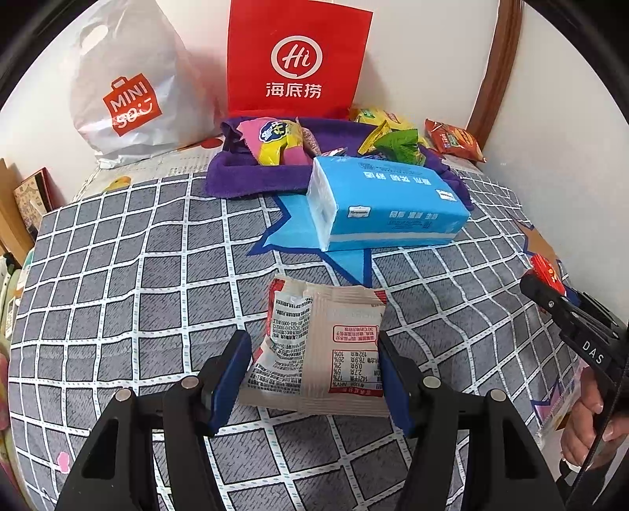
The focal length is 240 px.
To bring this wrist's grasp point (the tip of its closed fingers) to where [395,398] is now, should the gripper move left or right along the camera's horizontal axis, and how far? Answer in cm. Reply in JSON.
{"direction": "right", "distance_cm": 3.2}

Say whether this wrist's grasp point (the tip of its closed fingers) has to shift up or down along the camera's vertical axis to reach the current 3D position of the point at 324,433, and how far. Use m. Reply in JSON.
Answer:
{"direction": "down", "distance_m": 0.065}

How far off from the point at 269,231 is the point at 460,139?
604 mm

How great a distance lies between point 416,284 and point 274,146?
8.10 inches

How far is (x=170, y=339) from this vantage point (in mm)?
151

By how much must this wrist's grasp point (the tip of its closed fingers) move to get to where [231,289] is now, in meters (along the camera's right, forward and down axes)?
(-0.063, 0.056, -0.022)

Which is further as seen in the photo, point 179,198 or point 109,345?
point 179,198

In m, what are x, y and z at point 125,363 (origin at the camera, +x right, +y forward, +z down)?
(-0.136, 0.129, 0.066)

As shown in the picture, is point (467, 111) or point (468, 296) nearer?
point (468, 296)

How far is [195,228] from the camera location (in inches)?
8.74

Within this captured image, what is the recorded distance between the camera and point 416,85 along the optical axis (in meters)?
0.434

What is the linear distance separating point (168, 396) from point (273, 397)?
0.154 feet

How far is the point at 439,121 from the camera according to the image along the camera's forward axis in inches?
20.55

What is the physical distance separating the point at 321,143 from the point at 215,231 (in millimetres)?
260

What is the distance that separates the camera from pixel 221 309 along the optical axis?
0.569 feet

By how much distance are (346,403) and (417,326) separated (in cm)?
11.5

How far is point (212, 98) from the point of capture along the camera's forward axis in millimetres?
323

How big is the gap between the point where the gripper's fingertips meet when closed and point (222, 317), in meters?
0.076

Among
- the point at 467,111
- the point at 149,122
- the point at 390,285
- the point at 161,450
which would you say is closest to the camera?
the point at 161,450

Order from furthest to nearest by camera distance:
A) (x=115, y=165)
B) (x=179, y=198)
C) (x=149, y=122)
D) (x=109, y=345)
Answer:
(x=115, y=165)
(x=149, y=122)
(x=179, y=198)
(x=109, y=345)

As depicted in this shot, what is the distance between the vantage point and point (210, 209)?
240mm

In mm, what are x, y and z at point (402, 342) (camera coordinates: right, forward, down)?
(70, 169, 52)

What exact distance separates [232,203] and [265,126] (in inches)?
4.15

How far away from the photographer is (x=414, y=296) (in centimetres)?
20.4

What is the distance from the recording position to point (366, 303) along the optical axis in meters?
0.122

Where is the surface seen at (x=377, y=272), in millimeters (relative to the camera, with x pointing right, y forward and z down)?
(61, 215, 0)
